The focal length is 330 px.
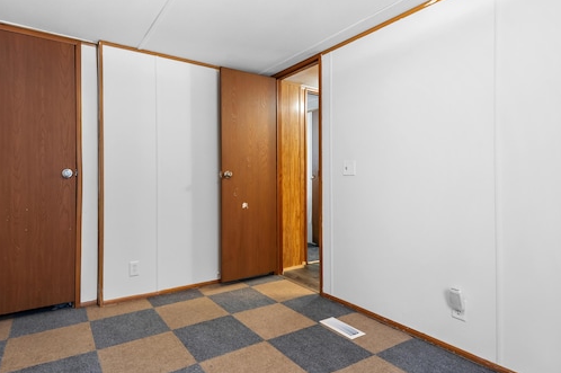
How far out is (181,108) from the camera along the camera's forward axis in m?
3.13

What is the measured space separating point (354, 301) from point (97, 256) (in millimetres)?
2206

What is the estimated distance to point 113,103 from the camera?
2723 mm

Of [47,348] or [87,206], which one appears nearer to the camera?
[47,348]

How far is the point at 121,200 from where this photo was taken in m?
2.78

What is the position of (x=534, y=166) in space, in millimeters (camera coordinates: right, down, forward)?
(1307, -108, 1856)

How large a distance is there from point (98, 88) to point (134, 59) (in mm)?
420

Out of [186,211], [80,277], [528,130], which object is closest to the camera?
[528,130]

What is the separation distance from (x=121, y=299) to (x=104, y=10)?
231cm

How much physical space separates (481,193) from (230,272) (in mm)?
2318

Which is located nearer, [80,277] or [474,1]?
[474,1]

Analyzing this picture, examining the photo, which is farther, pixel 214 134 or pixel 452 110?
pixel 214 134

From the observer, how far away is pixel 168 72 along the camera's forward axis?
9.97 ft

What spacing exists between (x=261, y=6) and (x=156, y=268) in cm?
237

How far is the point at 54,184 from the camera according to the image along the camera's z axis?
2521 millimetres

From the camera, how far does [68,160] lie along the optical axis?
2.57 m

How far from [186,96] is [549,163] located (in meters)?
2.76

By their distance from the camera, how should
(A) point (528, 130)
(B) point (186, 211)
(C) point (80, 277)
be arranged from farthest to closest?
(B) point (186, 211) > (C) point (80, 277) > (A) point (528, 130)

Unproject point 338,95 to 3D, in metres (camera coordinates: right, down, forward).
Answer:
(0.49, -0.79, 2.92)

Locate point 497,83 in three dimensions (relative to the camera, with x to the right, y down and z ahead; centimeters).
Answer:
(121, -58, 198)

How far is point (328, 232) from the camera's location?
3.05 metres

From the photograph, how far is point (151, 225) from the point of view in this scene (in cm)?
295

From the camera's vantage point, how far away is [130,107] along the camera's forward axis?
111 inches
